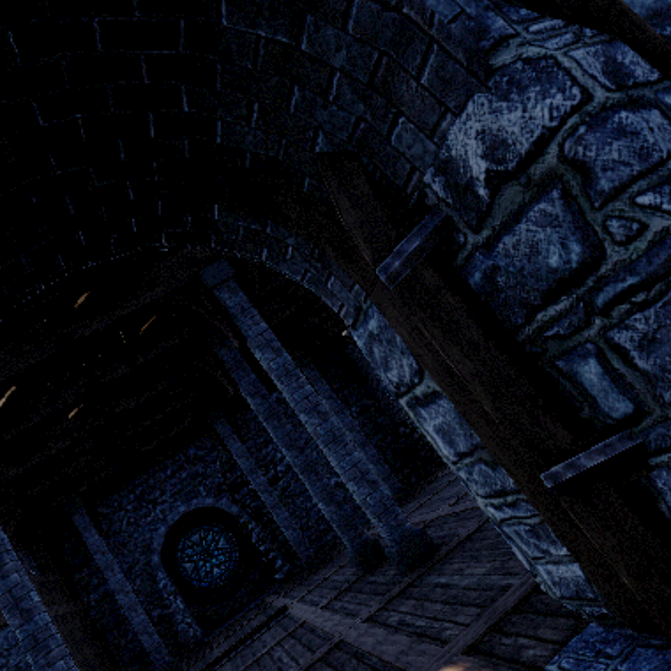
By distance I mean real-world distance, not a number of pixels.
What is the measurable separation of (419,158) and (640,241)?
0.95 metres

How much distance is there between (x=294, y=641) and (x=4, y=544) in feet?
14.7

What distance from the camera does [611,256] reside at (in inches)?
77.6

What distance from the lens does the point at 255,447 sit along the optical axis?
1926 cm

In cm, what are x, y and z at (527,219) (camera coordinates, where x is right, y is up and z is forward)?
(69, 42, 218)

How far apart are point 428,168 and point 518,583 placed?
3.73m

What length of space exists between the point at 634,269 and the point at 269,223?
216 centimetres

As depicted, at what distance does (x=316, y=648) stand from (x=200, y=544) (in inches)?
502

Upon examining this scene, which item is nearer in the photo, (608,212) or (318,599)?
(608,212)

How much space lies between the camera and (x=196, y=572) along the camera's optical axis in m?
18.3

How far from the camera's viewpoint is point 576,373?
93.2 inches

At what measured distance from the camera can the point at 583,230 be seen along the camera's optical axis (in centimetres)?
201

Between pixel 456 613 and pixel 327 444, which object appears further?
pixel 327 444

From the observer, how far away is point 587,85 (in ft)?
6.08

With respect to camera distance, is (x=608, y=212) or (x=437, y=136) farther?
(x=437, y=136)

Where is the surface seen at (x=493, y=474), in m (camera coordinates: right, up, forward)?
(0.89, -0.81, 3.29)

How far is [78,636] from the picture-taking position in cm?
1367

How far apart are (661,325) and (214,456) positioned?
1820 centimetres

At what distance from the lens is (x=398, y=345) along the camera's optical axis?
135 inches

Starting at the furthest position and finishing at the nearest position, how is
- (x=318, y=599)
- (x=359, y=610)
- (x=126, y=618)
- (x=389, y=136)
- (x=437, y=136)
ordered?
(x=126, y=618), (x=318, y=599), (x=359, y=610), (x=389, y=136), (x=437, y=136)

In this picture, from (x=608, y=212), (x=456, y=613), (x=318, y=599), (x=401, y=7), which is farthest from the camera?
(x=318, y=599)

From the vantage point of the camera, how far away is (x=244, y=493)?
1858 centimetres

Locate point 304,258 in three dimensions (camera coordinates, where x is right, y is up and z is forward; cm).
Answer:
(-22, 48, 366)
